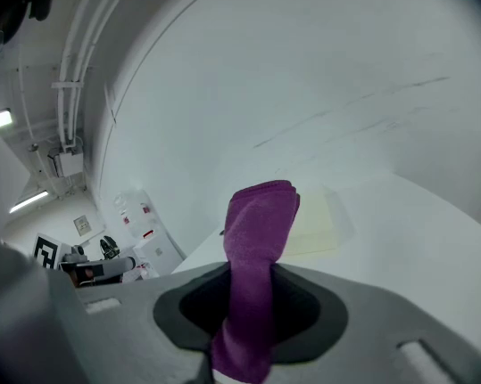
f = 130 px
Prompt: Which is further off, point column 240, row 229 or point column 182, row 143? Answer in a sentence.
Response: As for point column 240, row 229 and point column 182, row 143, the farther away is point column 182, row 143.

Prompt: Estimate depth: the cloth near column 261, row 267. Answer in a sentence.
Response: The distance from the camera to the cloth near column 261, row 267 is 9.3 cm.

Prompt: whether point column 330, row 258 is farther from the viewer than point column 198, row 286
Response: yes

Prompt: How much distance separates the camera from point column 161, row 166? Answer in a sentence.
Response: Along the camera's viewing axis, point column 161, row 166 is 91.4 cm out.

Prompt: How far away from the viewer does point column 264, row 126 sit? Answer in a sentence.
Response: The z-distance from the camera to point column 264, row 126 is 53.7 cm.

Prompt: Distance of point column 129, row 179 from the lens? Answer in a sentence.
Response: From the viewpoint of this photo, point column 129, row 179 is 125.3 cm away.

